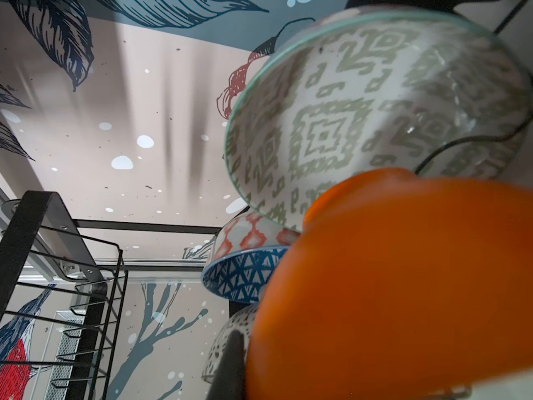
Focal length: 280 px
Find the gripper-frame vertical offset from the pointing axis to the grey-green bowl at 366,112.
Up by 5.3 cm.
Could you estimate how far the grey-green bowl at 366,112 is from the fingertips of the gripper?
About 12.0 cm.
